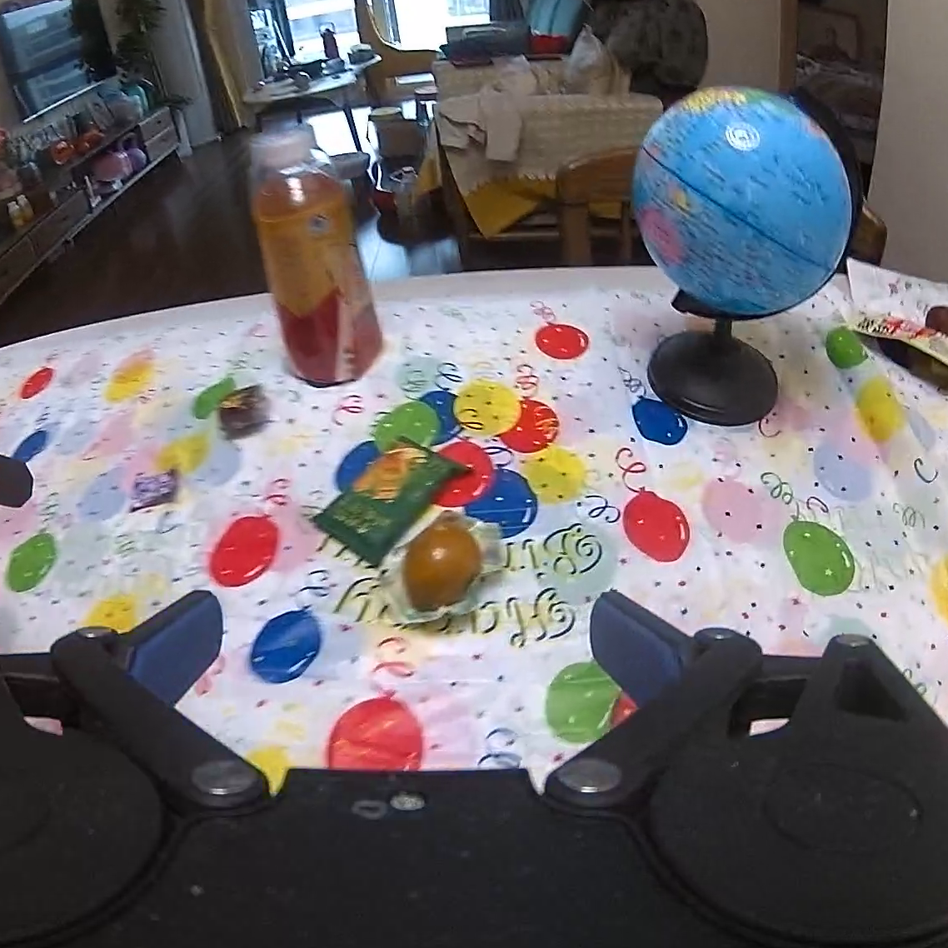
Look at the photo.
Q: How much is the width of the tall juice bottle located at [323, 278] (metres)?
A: 0.064m
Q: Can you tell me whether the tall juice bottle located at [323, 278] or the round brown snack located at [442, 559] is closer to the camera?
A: the round brown snack
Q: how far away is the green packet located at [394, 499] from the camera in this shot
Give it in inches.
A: 13.8in
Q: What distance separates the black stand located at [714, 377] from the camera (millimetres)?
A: 384mm
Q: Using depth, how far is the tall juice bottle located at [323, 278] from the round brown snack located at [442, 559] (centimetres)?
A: 20.7cm
